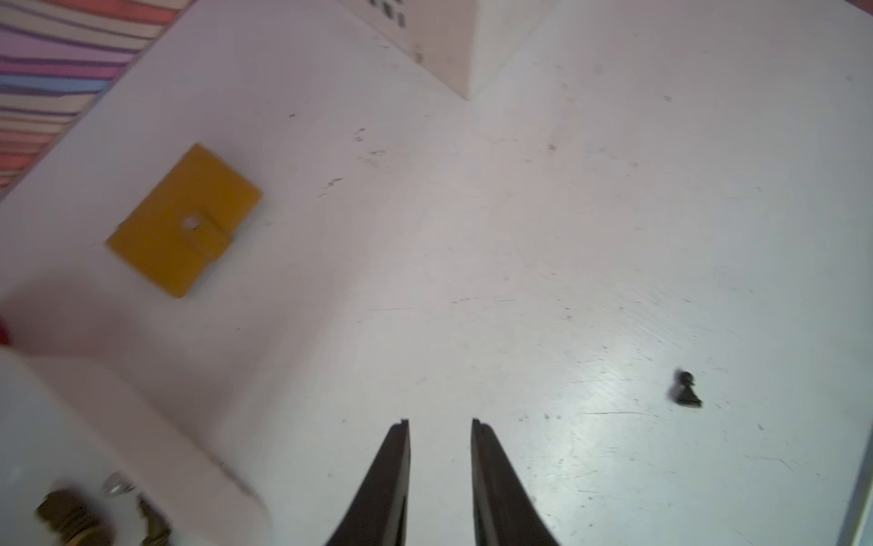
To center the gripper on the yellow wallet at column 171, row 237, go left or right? left
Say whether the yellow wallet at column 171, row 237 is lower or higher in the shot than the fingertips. higher
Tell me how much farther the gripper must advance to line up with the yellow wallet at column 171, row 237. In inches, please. 6.5
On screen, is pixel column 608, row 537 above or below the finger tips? below
